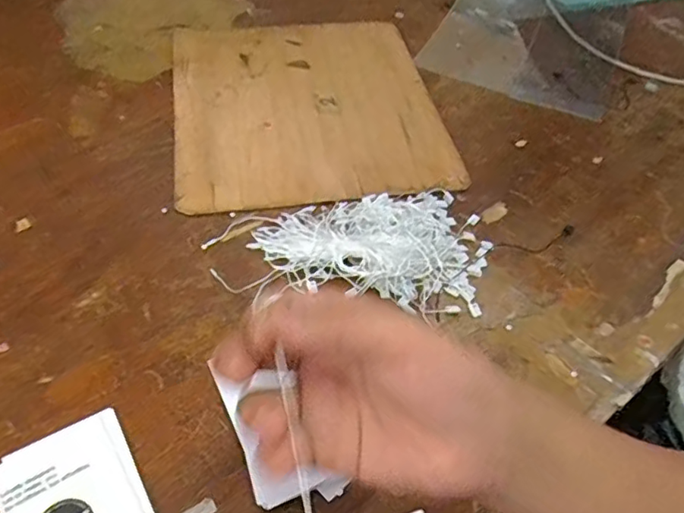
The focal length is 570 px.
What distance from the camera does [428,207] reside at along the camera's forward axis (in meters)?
0.460

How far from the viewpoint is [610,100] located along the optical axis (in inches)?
23.57

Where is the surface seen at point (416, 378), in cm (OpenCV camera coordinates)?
(2.9, 4.8, 22.7)

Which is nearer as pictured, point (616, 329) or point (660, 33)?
point (616, 329)

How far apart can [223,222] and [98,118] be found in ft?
0.605

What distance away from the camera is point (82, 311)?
0.389 meters

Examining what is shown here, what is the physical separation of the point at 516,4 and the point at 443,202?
39.0cm

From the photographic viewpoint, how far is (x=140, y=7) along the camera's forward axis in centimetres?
66.7

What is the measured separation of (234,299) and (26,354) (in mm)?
135

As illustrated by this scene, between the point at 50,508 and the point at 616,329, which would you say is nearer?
the point at 50,508

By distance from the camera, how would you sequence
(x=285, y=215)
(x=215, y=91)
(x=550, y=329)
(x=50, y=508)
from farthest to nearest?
(x=215, y=91) > (x=285, y=215) > (x=550, y=329) > (x=50, y=508)

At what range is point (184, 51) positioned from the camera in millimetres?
597

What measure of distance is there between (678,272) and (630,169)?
0.120 metres

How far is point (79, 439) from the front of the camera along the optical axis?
1.077ft

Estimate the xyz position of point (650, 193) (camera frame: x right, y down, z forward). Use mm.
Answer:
(268, -54, 498)

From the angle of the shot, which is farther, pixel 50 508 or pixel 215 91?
pixel 215 91

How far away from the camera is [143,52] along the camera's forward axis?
603mm

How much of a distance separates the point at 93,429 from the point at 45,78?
39.0cm

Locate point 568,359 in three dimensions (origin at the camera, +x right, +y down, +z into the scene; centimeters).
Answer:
(15.3, 6.9, 38.6)

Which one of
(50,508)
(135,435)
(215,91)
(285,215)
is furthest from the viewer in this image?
(215,91)

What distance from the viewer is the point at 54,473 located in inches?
12.40

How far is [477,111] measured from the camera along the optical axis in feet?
1.865

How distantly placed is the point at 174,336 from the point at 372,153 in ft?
0.786
